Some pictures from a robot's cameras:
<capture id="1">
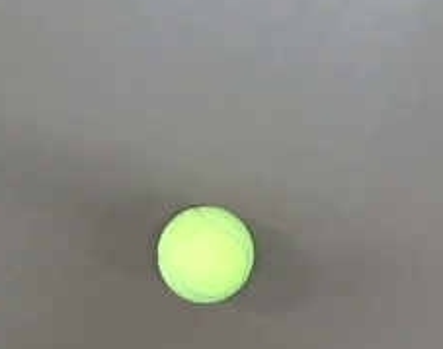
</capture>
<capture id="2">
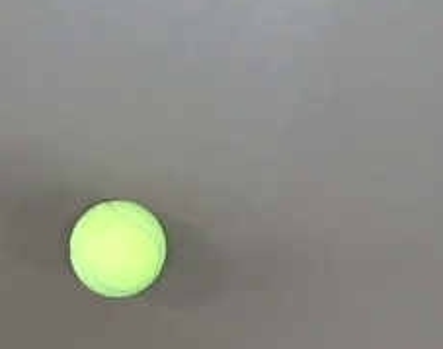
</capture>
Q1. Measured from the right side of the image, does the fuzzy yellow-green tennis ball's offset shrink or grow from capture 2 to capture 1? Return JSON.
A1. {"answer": "shrink"}

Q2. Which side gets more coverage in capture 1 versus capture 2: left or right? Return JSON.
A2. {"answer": "left"}

